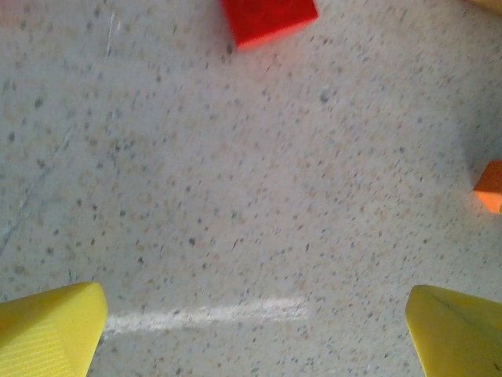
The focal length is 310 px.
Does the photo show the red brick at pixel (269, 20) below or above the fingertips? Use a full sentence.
The red brick at pixel (269, 20) appears above the fingertips in the photo.
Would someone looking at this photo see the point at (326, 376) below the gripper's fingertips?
Yes.
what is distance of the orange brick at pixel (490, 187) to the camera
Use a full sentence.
The orange brick at pixel (490, 187) lies at roughly 0.237 m from the camera.
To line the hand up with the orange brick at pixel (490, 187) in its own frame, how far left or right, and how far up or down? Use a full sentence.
The alignment correction needed for the orange brick at pixel (490, 187) in gripper coordinates is 0.184 m right and 0.034 m down.
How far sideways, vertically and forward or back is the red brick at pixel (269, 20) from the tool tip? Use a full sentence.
The end effector reaches the red brick at pixel (269, 20) with its fingertips after moving 0.006 m right, 0.078 m up and 0.099 m forward.
